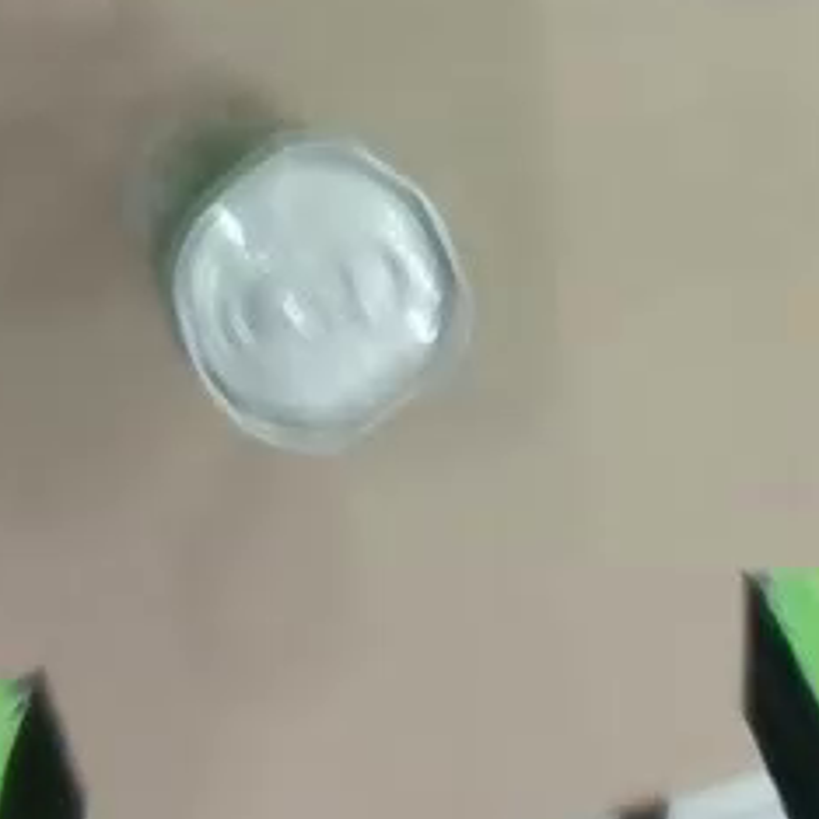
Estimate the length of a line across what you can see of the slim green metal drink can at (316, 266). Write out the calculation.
Real size ≈ 5.0 cm
Edge pixels: (183, 346), (430, 198)
Apparent size = √((430 - 183)² + (346 - 198)²) = 288 px
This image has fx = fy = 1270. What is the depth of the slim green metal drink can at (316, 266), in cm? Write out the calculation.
Depth = focal length × real size / apparent size = 1270 × 5.0 / 288 = 22.0 cm
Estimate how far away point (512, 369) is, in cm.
37.7
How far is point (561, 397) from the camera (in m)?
0.383
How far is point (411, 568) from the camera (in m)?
0.381
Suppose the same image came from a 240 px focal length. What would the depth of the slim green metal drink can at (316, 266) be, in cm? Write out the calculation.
Depth = focal length × real size / apparent size = 240 × 5.0 / 288 = 4.2 cm
